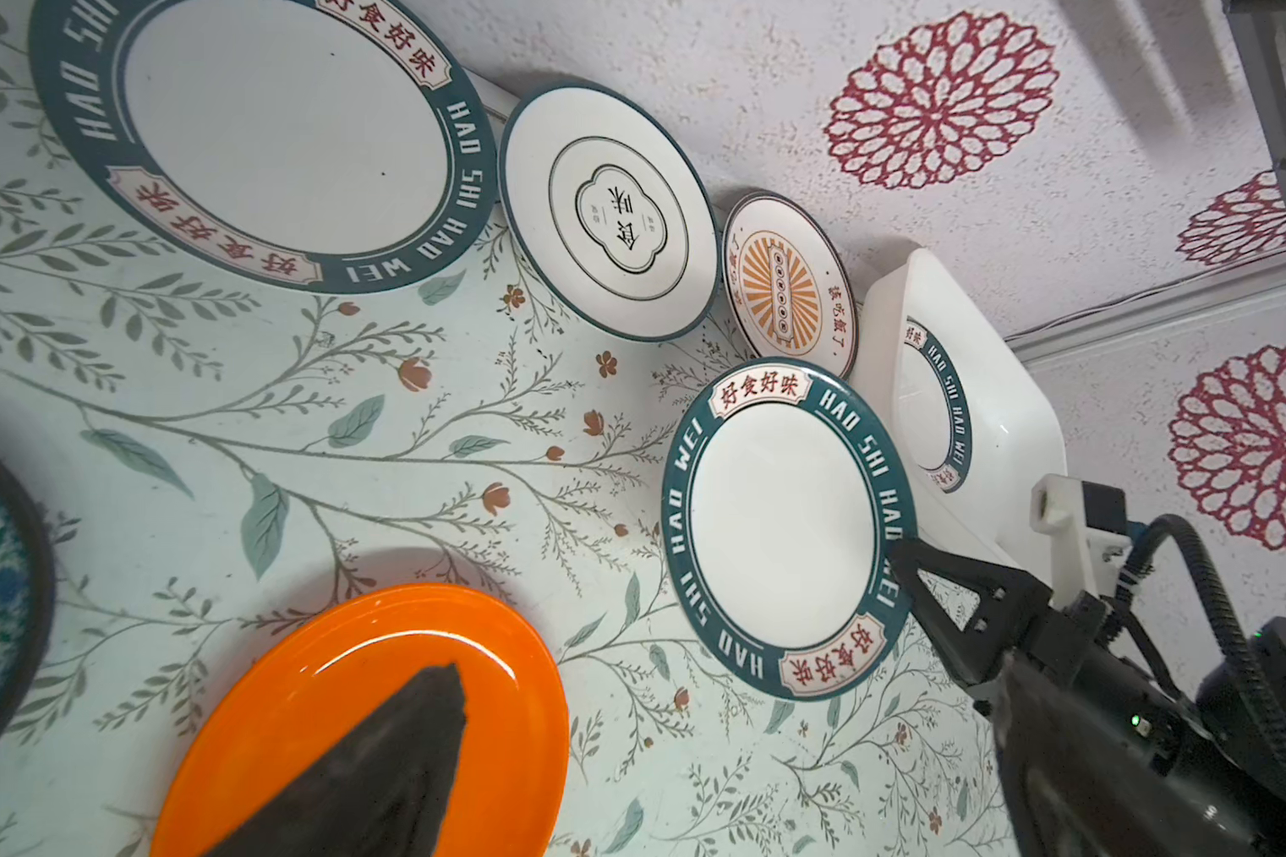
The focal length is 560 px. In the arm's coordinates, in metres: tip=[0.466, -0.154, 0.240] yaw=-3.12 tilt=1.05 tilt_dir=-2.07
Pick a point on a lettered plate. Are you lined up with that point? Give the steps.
Lettered plate: pixel (258, 101)
Going straight down, the gripper lands at: (387, 653)
Offset right in the image ≈ -0.101 m
Offset up in the image ≈ 0.236 m
Image right, in the arm's axes = (cos(yaw), sin(yaw)) = (cos(-3.12), sin(-3.12)) = (-1.000, -0.022)
Image up, in the arm's axes = (-sin(yaw), cos(yaw)) = (0.022, -1.000)
Move = offset right × image right + offset up × image up = -0.101 × (-1.000, -0.022) + 0.236 × (0.022, -1.000) = (0.106, -0.234) m
Target = tip + move = (0.466, -0.154) + (0.106, -0.234) = (0.572, -0.388) m
Length of the move = √(0.106² + (-0.234)²) = 0.257 m
Lined up (within 0.02 m)? 0.257 ≥ 0.02, so no
